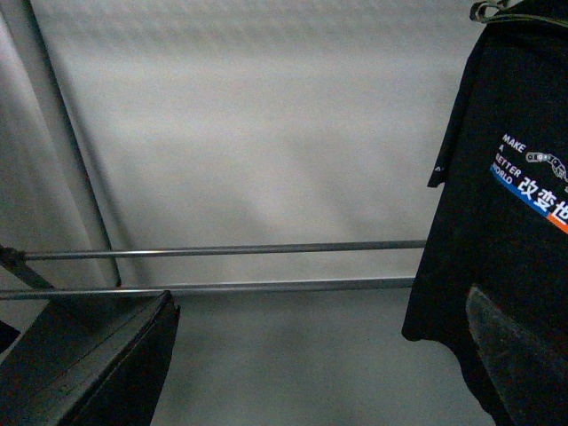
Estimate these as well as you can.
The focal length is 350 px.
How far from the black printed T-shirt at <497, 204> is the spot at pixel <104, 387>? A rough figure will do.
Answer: 681mm
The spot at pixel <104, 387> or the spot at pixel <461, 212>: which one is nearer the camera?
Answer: The spot at pixel <104, 387>
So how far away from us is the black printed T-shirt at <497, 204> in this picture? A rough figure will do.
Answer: 611mm
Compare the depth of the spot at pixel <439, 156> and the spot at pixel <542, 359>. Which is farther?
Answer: The spot at pixel <439, 156>
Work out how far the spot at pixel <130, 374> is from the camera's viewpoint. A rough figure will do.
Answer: 75mm
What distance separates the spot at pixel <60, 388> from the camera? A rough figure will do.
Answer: 65mm
